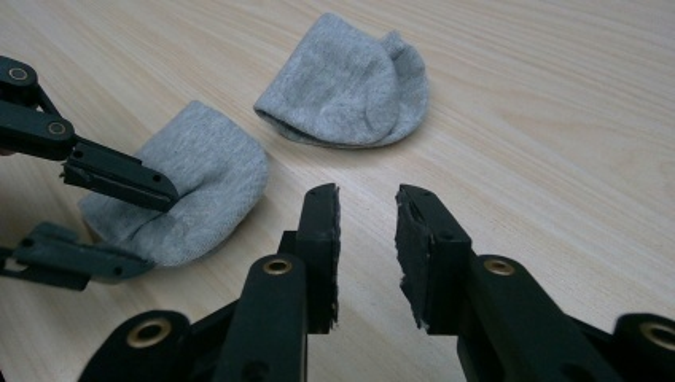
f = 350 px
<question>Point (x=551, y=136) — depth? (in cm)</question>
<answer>18.1</answer>
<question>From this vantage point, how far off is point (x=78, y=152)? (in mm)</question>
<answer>126</answer>
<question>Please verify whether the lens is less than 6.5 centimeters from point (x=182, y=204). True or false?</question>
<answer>false</answer>
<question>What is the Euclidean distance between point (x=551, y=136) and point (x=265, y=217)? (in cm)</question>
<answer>15.3</answer>
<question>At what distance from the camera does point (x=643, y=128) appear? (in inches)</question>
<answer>7.1</answer>
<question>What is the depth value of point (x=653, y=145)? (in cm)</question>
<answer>17.3</answer>
